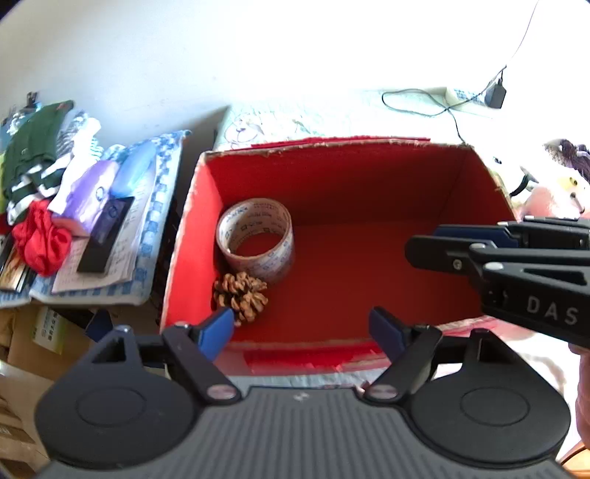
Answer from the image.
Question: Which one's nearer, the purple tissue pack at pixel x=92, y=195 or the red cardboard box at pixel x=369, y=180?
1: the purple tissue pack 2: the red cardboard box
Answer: 2

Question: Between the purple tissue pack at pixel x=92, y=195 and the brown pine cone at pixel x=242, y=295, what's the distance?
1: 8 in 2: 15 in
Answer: 2

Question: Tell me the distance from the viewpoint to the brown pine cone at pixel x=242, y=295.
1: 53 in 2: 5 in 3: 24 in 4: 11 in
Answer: 4

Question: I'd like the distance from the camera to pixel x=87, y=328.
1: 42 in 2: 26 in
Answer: 2

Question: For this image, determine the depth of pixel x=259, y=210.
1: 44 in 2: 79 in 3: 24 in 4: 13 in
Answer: 4

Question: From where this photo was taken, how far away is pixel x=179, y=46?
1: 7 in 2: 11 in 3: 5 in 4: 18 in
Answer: 4

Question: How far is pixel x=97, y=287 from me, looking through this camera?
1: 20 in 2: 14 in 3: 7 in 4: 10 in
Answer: 2

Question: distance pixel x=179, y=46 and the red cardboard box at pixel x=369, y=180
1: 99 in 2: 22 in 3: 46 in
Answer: 2

